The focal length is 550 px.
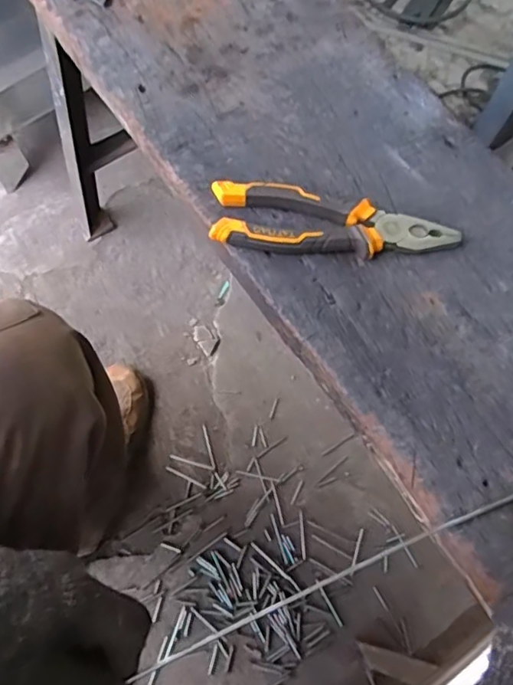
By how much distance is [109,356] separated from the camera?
83.4 cm

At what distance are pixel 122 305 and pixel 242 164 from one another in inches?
17.85

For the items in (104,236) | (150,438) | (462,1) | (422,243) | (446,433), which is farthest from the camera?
(462,1)

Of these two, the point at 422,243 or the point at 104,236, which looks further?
the point at 104,236

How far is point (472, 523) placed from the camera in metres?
0.37

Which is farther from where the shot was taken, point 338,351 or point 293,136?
point 293,136

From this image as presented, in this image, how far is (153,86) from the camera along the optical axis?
0.50 meters

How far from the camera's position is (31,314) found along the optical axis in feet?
1.16

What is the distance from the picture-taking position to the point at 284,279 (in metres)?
0.43

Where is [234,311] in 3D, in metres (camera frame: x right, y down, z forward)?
(-0.034, -0.049, 0.862)

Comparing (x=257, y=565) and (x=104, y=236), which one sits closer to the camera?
(x=257, y=565)

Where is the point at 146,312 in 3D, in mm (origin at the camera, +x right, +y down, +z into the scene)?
(-173, -48, 866)

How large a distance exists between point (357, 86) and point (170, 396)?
495 millimetres

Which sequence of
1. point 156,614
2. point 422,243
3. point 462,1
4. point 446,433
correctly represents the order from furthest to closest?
point 462,1, point 156,614, point 422,243, point 446,433

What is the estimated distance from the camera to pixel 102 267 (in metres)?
0.88

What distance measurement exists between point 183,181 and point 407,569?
1.910ft

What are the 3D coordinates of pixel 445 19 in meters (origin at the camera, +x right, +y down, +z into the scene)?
(0.493, -0.843, 1.435)

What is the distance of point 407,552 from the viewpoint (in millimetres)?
749

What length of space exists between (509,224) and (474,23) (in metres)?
1.30

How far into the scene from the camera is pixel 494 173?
47.0 centimetres

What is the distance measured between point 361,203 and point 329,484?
1.528 ft

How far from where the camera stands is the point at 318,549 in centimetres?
74.7

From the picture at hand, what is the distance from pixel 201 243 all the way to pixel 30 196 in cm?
30.5
